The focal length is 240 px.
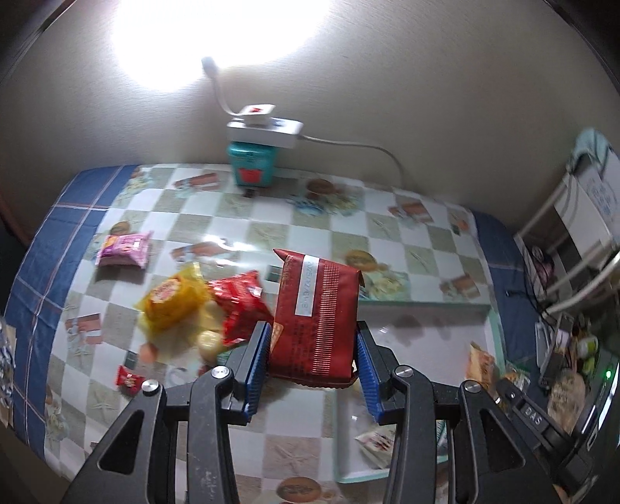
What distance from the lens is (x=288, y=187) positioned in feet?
1.406

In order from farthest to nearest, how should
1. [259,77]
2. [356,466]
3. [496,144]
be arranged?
[496,144] → [259,77] → [356,466]

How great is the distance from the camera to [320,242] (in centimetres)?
37.0

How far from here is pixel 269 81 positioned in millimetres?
301

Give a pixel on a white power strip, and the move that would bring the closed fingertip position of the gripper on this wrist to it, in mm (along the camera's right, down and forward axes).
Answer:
(266,129), offset (-66, -246, 190)

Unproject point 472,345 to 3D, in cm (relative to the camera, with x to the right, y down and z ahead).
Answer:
(24.3, 11.7, 27.8)

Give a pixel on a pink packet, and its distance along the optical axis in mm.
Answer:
[124,250], 273 mm

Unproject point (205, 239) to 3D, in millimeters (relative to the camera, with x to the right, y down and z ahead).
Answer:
(-160, -43, 345)

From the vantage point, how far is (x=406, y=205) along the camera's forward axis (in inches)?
17.47

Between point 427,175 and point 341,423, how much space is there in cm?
48.5

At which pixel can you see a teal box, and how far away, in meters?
[252, 168], 0.373 meters

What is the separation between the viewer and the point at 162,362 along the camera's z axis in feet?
0.794

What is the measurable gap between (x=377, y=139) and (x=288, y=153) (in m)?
0.174

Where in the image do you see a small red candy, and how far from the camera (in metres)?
[129,380], 0.206 metres

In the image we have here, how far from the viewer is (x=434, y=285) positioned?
1.175ft

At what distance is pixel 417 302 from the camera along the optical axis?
1.005ft

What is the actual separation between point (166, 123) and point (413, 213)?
1.754 feet

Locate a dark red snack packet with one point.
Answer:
(316,314)

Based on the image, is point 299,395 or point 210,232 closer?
point 299,395

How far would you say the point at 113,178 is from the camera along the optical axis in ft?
1.283

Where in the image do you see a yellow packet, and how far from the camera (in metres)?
(172,300), 0.246 metres

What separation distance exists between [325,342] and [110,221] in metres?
0.467

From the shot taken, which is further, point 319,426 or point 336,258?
point 336,258
